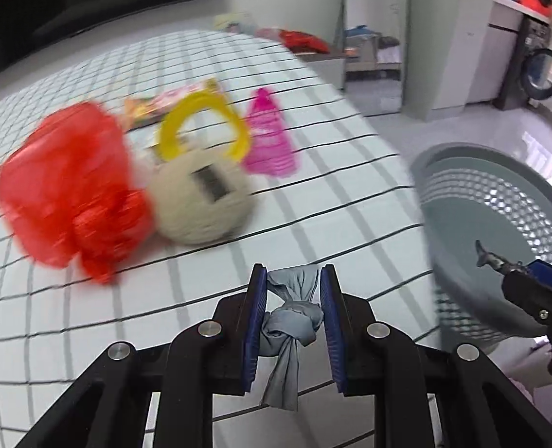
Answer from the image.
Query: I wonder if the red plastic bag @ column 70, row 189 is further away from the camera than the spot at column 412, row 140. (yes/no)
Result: no
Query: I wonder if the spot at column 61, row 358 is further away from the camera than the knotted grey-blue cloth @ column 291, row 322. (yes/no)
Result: yes
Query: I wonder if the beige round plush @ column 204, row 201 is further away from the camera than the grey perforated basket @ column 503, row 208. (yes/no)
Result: no
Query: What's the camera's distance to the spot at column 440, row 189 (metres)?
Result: approximately 0.367 m
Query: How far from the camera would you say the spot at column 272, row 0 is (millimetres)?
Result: approximately 1168 mm
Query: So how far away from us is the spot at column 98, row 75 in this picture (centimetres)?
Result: approximately 45.1 cm
